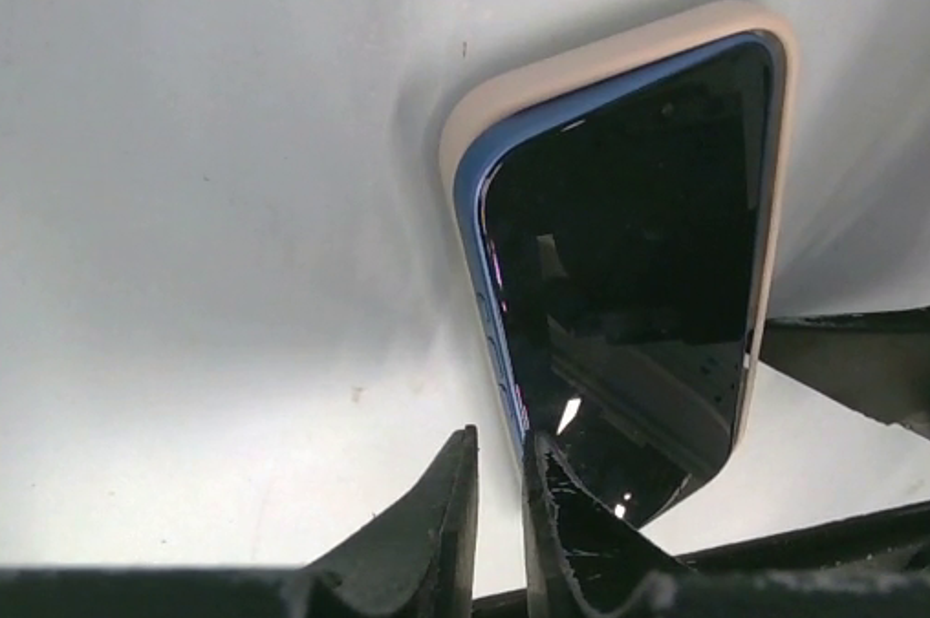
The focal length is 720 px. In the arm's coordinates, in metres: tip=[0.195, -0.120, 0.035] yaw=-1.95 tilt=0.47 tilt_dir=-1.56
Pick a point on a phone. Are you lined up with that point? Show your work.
Phone: pixel (638, 267)
Where the gripper would land: (447, 367)
Gap right in the image: about 0.038 m
Gap up in the image: about 0.027 m
Image right, in the arm's axes = (cos(yaw), sin(yaw)) = (cos(-1.95), sin(-1.95)) = (-0.370, -0.929)
Image up, in the arm's axes = (-sin(yaw), cos(yaw)) = (0.929, -0.370)
Move = gap right * image right + gap up * image up = 0.038 * (-0.370, -0.929) + 0.027 * (0.929, -0.370) = (0.011, -0.045) m
Goal = tip + move = (0.195, -0.120) + (0.011, -0.045) = (0.206, -0.165) m
Distance to move = sqrt(0.011^2 + (-0.045)^2) = 0.046 m
Lined up (within 0.02 m)? 0.046 >= 0.02, so no
